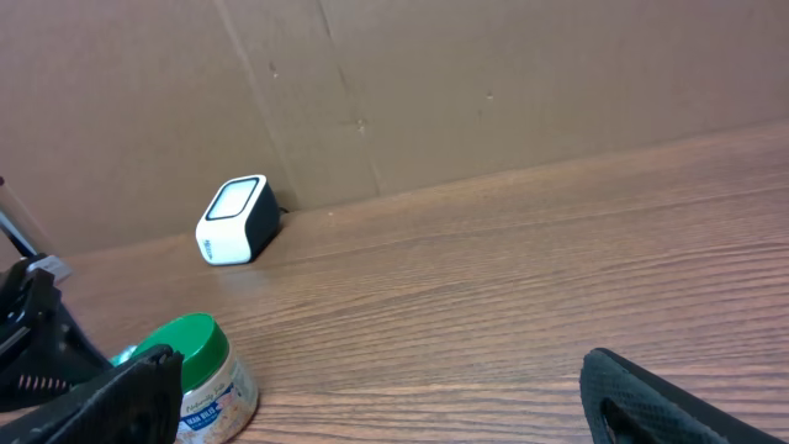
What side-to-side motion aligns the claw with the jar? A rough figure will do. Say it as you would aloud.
left by thirteen centimetres
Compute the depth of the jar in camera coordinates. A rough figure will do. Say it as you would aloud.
twenty-nine centimetres
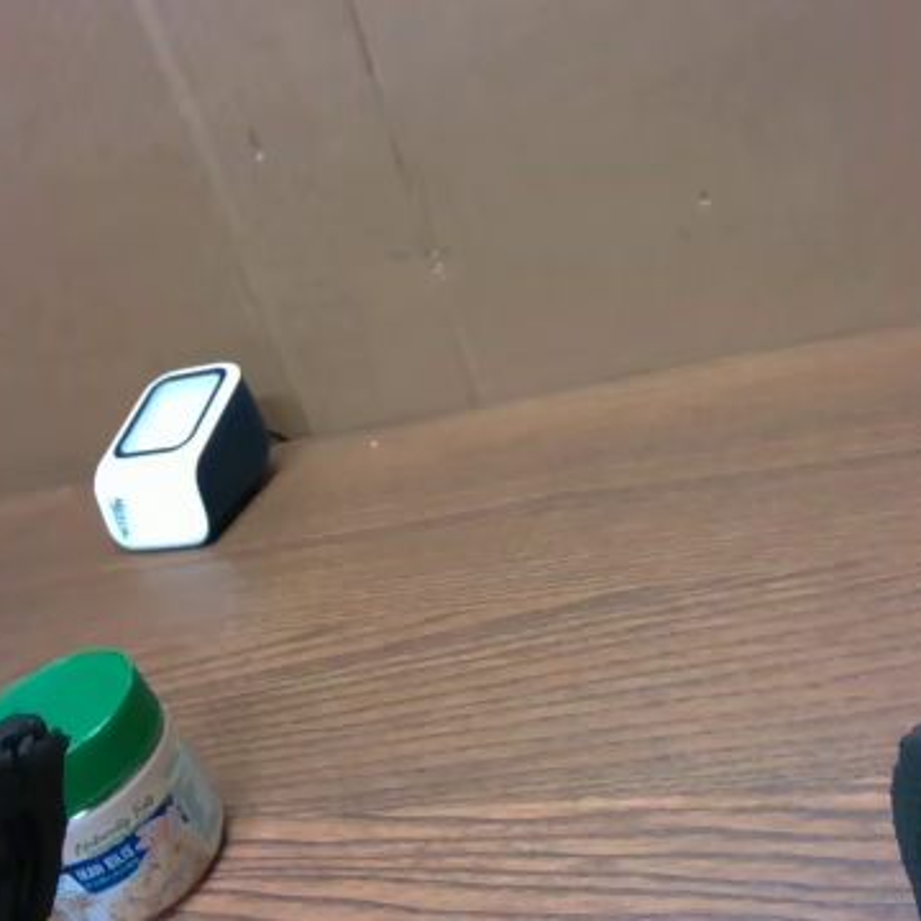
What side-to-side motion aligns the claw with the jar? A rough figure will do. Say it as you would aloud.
left by thirteen centimetres
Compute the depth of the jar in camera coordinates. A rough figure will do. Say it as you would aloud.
twenty-nine centimetres
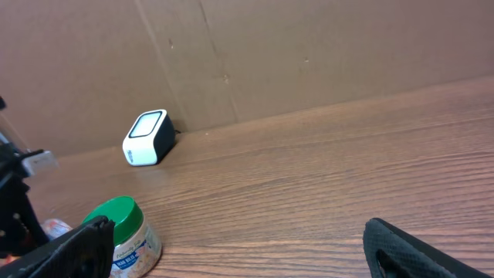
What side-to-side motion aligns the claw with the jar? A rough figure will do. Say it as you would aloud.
left by thirteen centimetres
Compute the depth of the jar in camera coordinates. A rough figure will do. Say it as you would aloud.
twenty-nine centimetres
